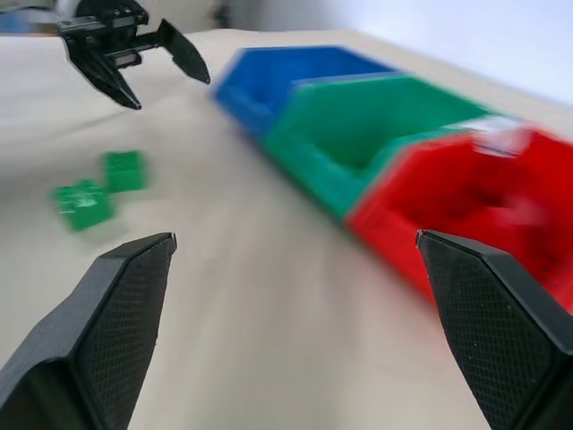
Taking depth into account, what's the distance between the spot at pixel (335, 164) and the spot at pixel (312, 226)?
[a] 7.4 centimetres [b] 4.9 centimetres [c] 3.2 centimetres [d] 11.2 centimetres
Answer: [b]
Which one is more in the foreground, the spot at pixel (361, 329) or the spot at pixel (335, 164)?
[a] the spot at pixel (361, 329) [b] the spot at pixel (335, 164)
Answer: [a]
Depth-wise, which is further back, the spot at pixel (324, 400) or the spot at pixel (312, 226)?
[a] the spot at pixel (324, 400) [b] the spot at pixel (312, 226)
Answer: [b]
